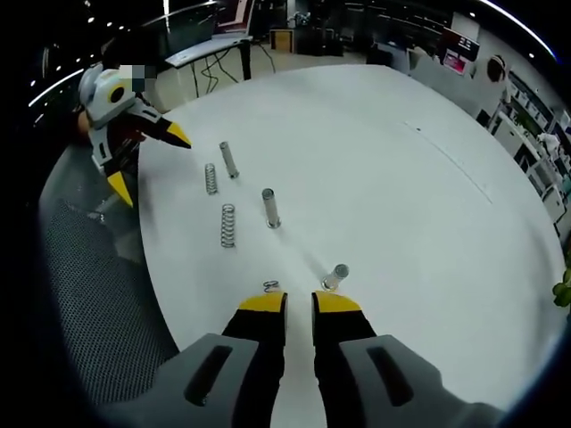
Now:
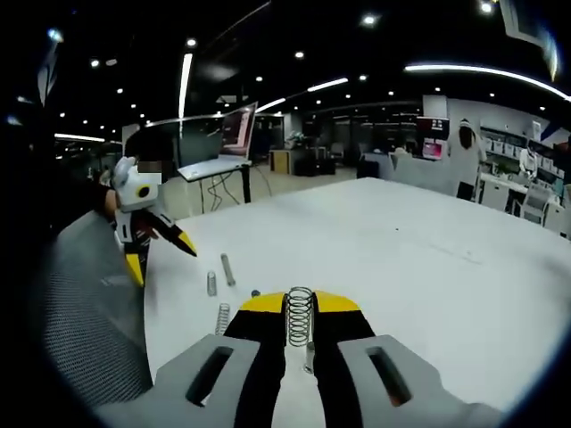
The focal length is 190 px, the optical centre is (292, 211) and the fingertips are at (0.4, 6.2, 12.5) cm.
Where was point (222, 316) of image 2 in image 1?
[226, 219]
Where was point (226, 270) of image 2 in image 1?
[226, 160]
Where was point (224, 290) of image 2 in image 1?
[226, 184]
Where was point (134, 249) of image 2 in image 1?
[116, 167]
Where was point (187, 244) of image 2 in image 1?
[179, 137]
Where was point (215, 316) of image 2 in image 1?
[218, 221]
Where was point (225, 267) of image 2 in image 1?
[225, 157]
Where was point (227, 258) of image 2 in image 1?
[227, 146]
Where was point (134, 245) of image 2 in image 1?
[116, 163]
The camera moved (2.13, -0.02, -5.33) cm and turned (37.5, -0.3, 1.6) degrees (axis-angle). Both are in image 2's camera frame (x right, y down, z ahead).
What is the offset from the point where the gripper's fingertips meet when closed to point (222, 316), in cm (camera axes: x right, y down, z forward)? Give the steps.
Same point in image 1: (226, 219)
Lens distortion: too large to triangulate
Depth by eye ≈ 23.1 cm
Right of the camera ≈ -10.2 cm
Down from the camera ≈ 15.2 cm
Offset = (right, down, depth) − fingertips = (-10.2, 15.2, 23.1) − (0.4, 6.2, 12.5) = (-10.6, 9.0, 10.6) cm
Between the fingers? no
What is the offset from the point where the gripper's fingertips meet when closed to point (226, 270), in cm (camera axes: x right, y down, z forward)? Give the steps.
Same point in image 1: (226, 160)
Lens distortion: too large to triangulate
Depth by eye ≈ 28.9 cm
Right of the camera ≈ -11.0 cm
Down from the camera ≈ 9.8 cm
Offset = (right, down, depth) − fingertips = (-11.0, 9.8, 28.9) − (0.4, 6.2, 12.5) = (-11.4, 3.6, 16.4) cm
Between the fingers? no
